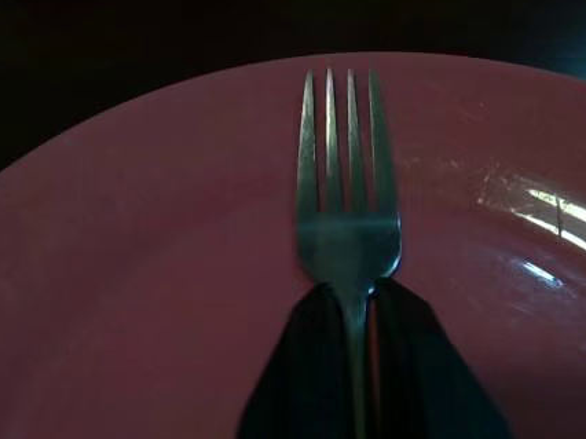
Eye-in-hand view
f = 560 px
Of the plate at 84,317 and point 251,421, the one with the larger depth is the plate at 84,317.
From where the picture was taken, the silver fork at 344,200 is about 5in away.
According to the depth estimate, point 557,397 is 4in from the camera.
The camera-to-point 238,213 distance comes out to 5in.
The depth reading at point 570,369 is 4in.
